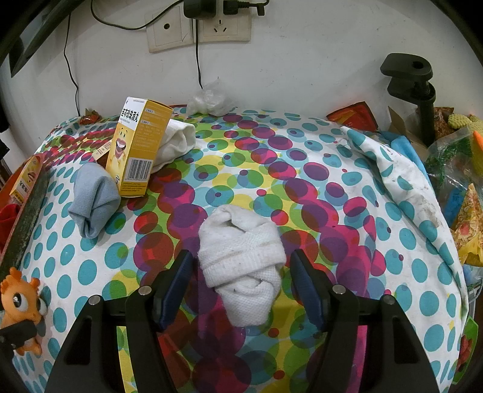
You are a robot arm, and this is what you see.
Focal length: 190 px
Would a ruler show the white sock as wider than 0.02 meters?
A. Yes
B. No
A

